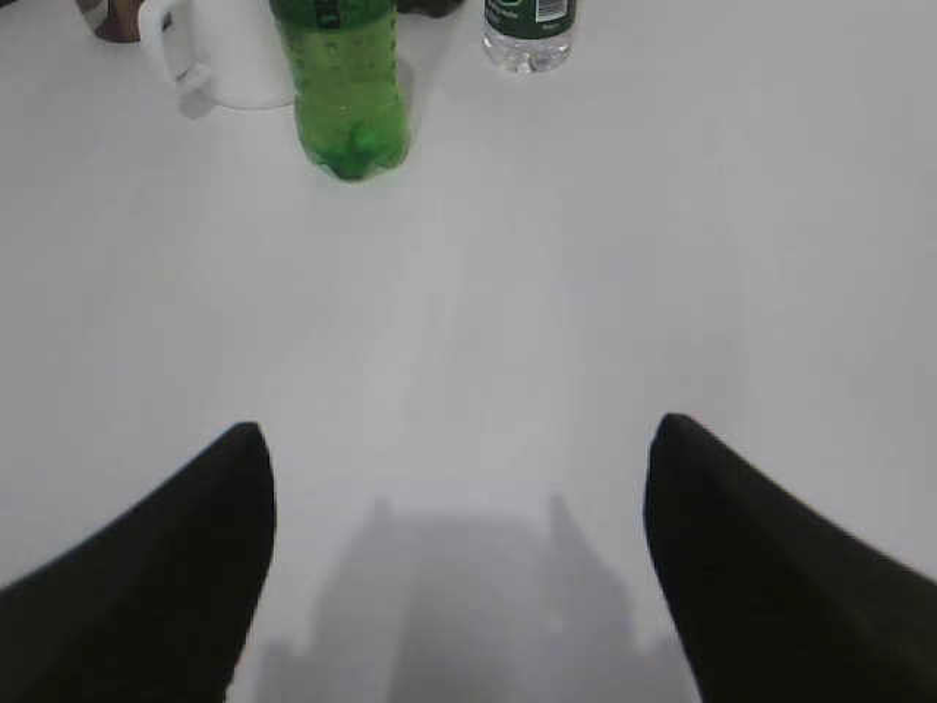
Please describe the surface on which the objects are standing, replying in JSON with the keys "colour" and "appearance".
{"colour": "pale grey or white", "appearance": "smooth and slightly reflective"}
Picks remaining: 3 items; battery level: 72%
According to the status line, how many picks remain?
3 items
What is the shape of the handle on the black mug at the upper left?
The mug with the visible handle is white rather than black, and its handle is a curved loop.
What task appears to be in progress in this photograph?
No specific task is evident, as the gripper is open and empty above the surface, with several items standing at the far side.
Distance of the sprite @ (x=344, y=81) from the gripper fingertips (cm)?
25 cm.
